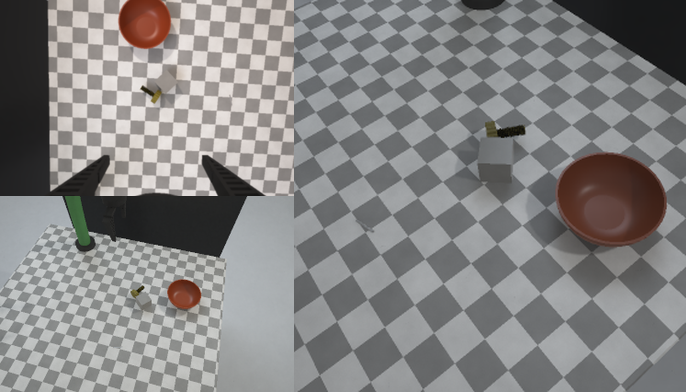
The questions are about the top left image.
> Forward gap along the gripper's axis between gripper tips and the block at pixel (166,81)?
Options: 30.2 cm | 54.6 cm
30.2 cm
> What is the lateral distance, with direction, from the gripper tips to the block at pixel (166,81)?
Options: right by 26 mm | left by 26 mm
right by 26 mm
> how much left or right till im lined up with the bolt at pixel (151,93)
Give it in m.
left by 0.014 m
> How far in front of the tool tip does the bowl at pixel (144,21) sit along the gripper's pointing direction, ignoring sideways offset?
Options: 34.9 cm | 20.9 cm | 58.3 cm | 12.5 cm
34.9 cm
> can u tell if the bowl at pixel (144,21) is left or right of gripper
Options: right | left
left
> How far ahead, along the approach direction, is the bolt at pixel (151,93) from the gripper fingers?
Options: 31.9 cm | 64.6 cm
31.9 cm
